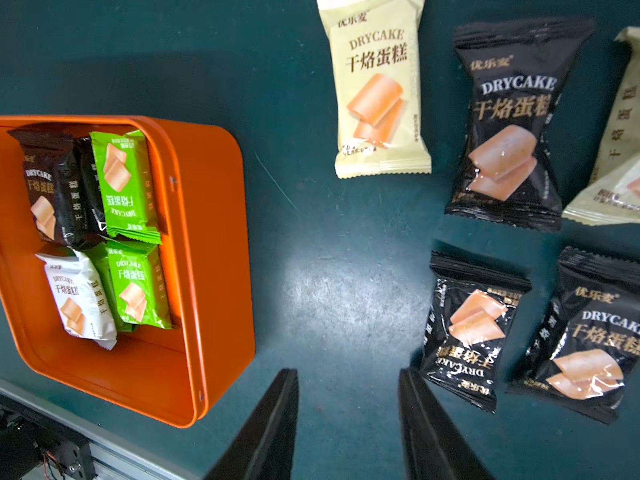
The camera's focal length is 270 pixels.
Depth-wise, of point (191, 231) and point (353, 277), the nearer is point (191, 231).
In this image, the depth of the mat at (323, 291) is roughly 19.5 centimetres.
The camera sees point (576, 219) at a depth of 12.8 centimetres.
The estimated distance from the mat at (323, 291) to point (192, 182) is 10.6 centimetres.
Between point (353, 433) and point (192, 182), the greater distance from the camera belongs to point (353, 433).
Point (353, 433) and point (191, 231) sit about 18.8 centimetres from each other.
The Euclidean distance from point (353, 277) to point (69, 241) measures 21.7 centimetres.
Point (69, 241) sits 21.6 centimetres from the camera.
